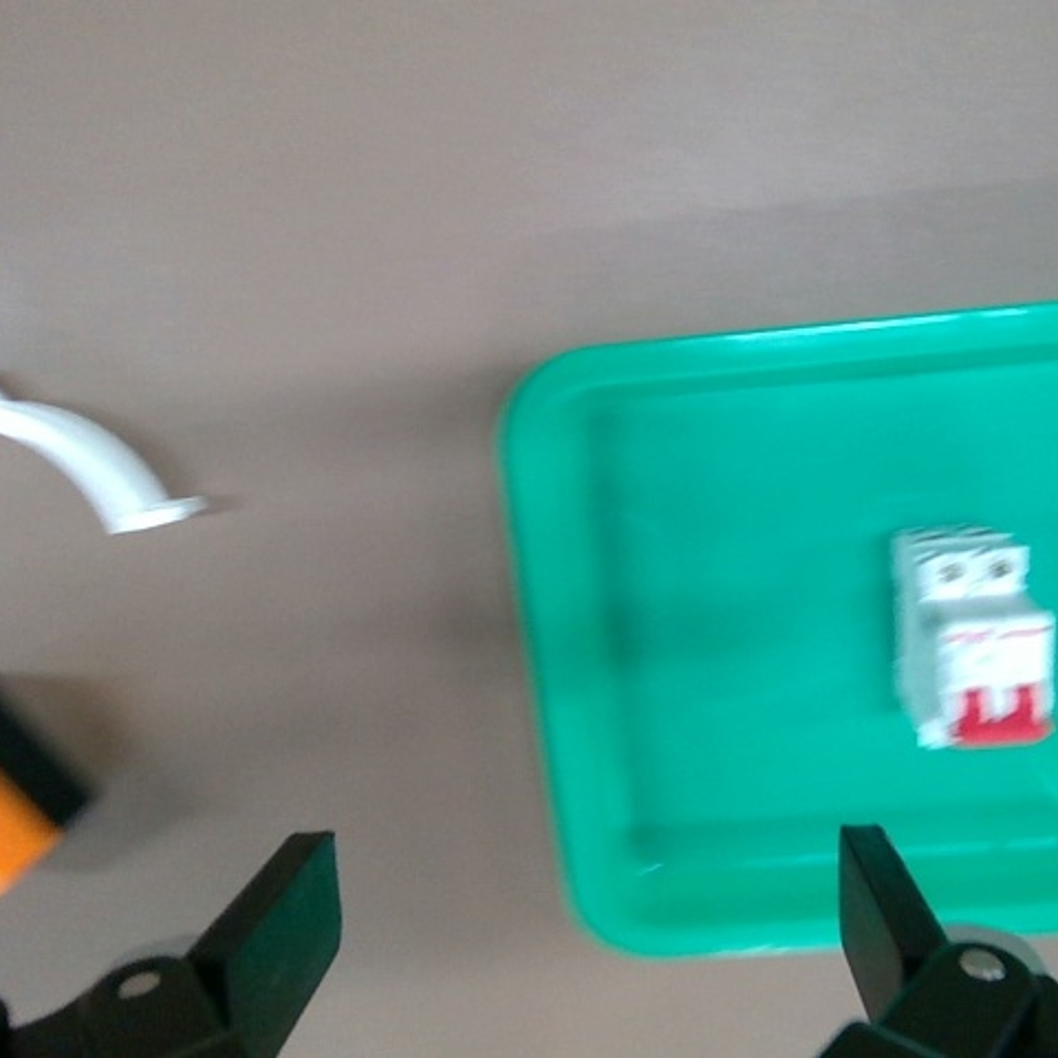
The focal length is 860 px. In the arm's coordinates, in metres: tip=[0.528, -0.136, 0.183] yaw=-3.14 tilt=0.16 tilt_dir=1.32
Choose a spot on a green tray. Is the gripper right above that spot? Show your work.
Green tray: pixel (710, 490)
Where the gripper would land: (632, 554)
Offset right in the image: about 0.031 m
Offset up in the image: about 0.026 m
Image right, in the arm's axes = (cos(yaw), sin(yaw)) = (cos(-3.14), sin(-3.14)) = (-1.000, -0.002)
Image up, in the arm's axes = (-sin(yaw), cos(yaw)) = (0.002, -1.000)
Move = offset right * image right + offset up * image up = 0.031 * (-1.000, -0.002) + 0.026 * (0.002, -1.000) = (-0.031, -0.026) m
New position = tip + move = (0.528, -0.136) + (-0.031, -0.026) = (0.497, -0.162) m
Length of the move = sqrt((-0.031)^2 + (-0.026)^2) = 0.040 m
Lined up (within 0.02 m)? 0.040 >= 0.02, so no
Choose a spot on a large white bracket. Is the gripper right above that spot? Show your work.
Large white bracket: pixel (82, 450)
Where the gripper would land: (632, 554)
Offset right in the image: about -0.212 m
Offset up in the image: about 0.044 m
Image right, in the arm's axes = (cos(yaw), sin(yaw)) = (cos(-3.14), sin(-3.14)) = (-1.000, -0.002)
Image up, in the arm's axes = (-sin(yaw), cos(yaw)) = (0.002, -1.000)
Move = offset right * image right + offset up * image up = -0.212 * (-1.000, -0.002) + 0.044 * (0.002, -1.000) = (0.212, -0.044) m
New position = tip + move = (0.528, -0.136) + (0.212, -0.044) = (0.740, -0.180) m
Length of the move = sqrt(0.212^2 + (-0.044)^2) = 0.217 m
Lined up (within 0.02 m)? 0.217 >= 0.02, so no
